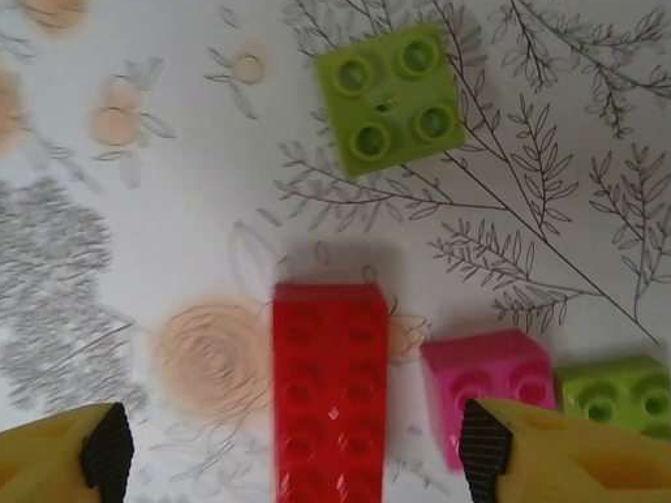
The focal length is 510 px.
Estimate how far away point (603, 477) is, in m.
0.073
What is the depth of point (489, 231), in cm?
15.0
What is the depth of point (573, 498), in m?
0.060
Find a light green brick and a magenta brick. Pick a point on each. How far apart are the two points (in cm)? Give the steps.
Light green brick: at (388, 94), depth: about 12.5 cm
Magenta brick: at (504, 365), depth: about 13.5 cm
Offset in the image plane: about 7.7 cm
Depth offset = 13.5 - 12.5 = 1.0 cm
Distance = sqrt(offset in the image plane^2 + depth offset^2) = sqrt(7.7^2 + 1.0^2) = 7.8 cm
